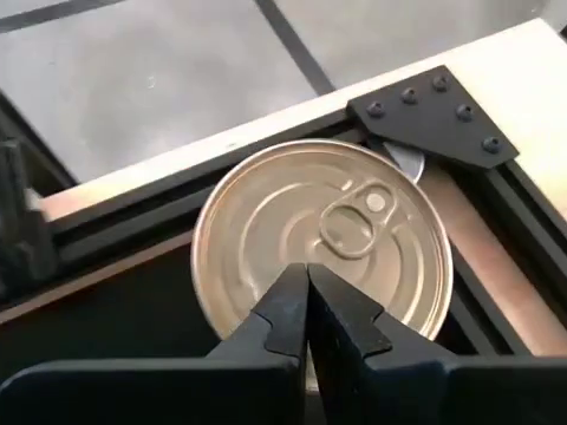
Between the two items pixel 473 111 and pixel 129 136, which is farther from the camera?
pixel 129 136

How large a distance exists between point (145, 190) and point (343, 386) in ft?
0.398

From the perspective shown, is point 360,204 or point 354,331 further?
point 360,204

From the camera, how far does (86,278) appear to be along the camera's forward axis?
15.4 centimetres

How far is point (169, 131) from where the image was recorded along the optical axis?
1079mm

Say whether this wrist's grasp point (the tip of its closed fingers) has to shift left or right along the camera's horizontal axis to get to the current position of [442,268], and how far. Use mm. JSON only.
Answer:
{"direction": "right", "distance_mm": 44}

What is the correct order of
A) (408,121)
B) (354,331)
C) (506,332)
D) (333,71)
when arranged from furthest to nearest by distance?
(333,71) > (408,121) > (506,332) > (354,331)

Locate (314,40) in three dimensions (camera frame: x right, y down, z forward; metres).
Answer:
(0.106, -0.588, 1.306)

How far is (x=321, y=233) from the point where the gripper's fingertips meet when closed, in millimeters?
16

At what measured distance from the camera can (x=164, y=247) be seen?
163 millimetres

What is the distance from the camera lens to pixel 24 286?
0.455 ft

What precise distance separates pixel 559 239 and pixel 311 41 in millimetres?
1273

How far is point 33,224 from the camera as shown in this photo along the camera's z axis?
0.464 feet

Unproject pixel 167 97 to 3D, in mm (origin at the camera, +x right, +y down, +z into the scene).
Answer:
(-352, -348, 1142)

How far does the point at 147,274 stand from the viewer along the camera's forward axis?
15.8cm

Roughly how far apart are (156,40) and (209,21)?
0.199 meters

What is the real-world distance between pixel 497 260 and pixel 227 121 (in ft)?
3.375

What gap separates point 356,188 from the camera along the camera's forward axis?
12.8 cm

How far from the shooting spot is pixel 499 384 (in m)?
0.034

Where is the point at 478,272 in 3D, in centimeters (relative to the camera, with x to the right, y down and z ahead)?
(8.6, 2.6, 16.9)

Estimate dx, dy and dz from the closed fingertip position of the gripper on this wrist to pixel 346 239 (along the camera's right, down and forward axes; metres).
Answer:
(0.012, -0.010, 0.013)

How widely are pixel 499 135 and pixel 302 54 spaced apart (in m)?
1.190

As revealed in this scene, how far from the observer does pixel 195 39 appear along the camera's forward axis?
4.178 feet

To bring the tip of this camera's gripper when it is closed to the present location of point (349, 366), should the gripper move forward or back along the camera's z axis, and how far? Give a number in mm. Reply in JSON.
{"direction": "back", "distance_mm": 42}

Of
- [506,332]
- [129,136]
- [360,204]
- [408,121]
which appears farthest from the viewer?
[129,136]

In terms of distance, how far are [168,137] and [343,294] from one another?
106.9 centimetres

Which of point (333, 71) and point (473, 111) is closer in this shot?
point (473, 111)
